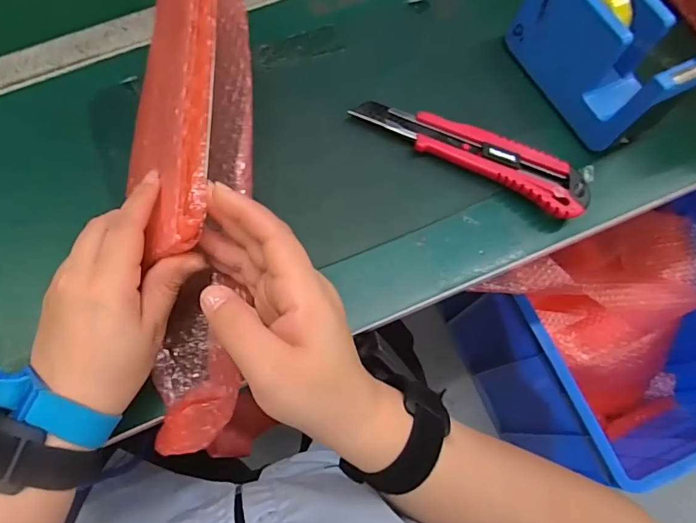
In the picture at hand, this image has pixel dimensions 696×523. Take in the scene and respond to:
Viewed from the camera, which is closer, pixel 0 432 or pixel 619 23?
pixel 0 432

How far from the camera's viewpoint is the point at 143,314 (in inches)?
10.07

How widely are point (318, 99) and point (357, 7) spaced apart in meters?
0.109

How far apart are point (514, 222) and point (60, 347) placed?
317mm

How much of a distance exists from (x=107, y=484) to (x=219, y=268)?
334 millimetres

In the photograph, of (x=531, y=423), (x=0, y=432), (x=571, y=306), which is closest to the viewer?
(x=0, y=432)

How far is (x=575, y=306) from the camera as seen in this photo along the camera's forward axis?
0.838 metres

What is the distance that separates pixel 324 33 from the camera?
0.406 metres

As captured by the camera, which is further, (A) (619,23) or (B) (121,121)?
(B) (121,121)

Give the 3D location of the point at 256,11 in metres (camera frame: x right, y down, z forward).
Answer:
(-0.083, -0.221, 0.407)

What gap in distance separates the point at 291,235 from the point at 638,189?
0.311 metres

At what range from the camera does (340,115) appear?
371 millimetres

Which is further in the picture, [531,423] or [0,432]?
[531,423]

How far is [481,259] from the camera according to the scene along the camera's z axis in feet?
1.175

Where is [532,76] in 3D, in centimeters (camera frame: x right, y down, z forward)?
(14.8, -15.2, 40.0)

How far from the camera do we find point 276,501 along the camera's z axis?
1.027 ft

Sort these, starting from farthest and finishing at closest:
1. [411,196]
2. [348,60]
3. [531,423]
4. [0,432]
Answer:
[531,423]
[348,60]
[411,196]
[0,432]

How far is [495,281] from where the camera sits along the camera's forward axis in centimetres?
73.5

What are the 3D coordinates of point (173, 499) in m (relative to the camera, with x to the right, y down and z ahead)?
(-0.175, 0.235, 0.449)

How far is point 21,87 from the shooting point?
36.9cm

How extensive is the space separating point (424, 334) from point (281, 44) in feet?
2.587

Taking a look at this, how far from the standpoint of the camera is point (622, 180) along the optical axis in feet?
1.375

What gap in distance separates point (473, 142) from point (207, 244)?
0.216 m
